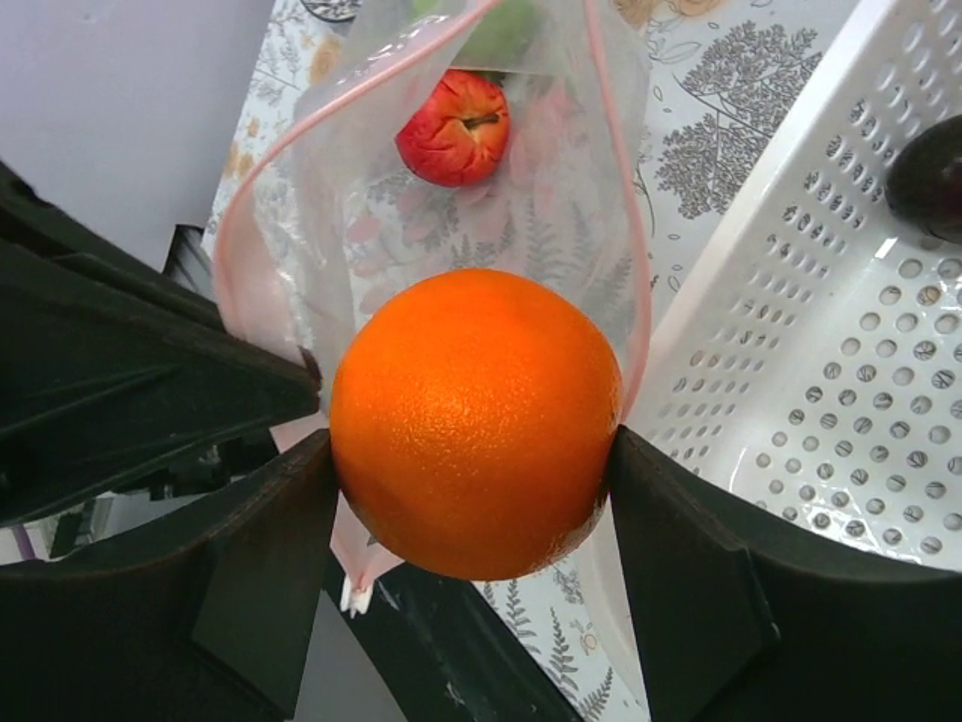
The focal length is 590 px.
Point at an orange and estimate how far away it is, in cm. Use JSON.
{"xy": [475, 391], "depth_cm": 11.6}
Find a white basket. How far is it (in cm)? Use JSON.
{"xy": [803, 379], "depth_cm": 24.8}
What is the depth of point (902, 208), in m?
0.202
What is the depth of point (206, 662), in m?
0.077
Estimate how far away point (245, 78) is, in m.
0.609
